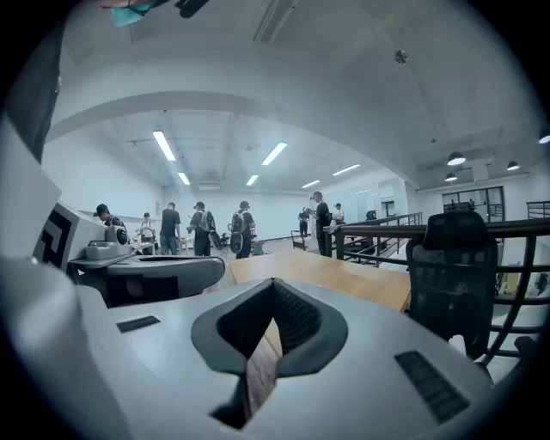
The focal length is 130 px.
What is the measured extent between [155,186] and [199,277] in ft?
21.736

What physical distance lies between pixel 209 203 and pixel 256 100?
5277 mm

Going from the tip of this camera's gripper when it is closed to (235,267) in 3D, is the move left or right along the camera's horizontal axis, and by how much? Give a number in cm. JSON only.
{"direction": "left", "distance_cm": 32.5}

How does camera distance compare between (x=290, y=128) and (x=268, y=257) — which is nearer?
(x=268, y=257)

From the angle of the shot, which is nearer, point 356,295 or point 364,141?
point 356,295

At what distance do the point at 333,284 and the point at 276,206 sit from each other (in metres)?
5.470

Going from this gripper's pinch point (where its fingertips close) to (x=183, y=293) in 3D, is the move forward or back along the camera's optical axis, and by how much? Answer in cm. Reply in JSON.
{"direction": "back", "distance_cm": 2.7}

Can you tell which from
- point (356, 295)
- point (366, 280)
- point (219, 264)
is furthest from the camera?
point (366, 280)

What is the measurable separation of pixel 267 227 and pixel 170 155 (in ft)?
14.842

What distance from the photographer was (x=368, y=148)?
1.708 m

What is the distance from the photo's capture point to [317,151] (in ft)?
12.746

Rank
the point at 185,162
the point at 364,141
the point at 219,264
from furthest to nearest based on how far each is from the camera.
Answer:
the point at 185,162 > the point at 364,141 > the point at 219,264

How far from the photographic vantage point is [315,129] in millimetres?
1383

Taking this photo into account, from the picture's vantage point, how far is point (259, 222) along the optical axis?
229.96 inches

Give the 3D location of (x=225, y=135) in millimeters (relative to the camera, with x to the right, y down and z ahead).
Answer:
(-1291, -2123, 2931)

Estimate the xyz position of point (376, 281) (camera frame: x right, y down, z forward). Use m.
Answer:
(0.552, 0.352, 0.554)

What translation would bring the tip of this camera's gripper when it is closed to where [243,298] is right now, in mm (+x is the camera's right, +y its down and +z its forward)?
(-13, 0, -32)

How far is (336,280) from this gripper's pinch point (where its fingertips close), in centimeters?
73.7

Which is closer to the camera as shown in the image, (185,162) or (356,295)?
(356,295)

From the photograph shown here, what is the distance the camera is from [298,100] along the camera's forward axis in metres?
1.070

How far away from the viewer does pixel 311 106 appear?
114.7 centimetres

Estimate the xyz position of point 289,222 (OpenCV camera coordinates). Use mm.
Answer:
(659, 254, 6058)

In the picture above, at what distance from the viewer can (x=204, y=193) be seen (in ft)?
17.621

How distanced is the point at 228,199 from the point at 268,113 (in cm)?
494.9

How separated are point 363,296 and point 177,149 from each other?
15.721 ft

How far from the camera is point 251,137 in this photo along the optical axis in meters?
3.130

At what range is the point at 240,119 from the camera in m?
2.473
